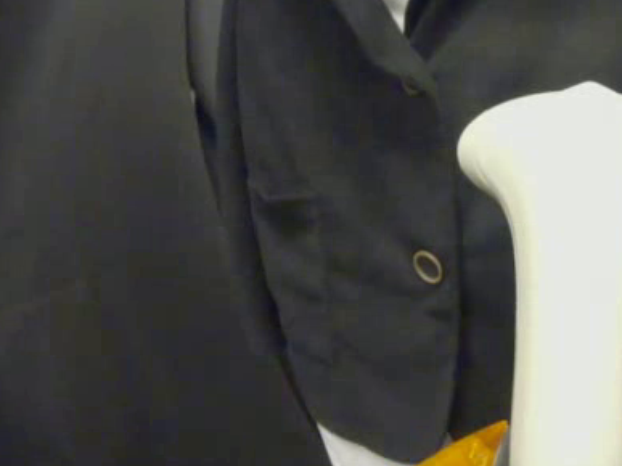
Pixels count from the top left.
- For this photo, is the white garment steamer at <581, 310> or the black jacket at <564, 5> closer to the camera? Reply in plain English.
- Of the black jacket at <564, 5> and the white garment steamer at <581, 310>, the one nearer the lens is the white garment steamer.
- For this photo, is the brass button at <428, 267> or the spot at <315, 147> closer to the camera? Reply in plain English.
- Of the spot at <315, 147> and the brass button at <428, 267>, the one nearer the lens is the brass button at <428, 267>.
- For this photo, is the spot at <277, 228> or the spot at <428, 172> closer to the camera? Reply in plain English.
- Of the spot at <428, 172> and the spot at <277, 228>, the one nearer the lens is the spot at <428, 172>.
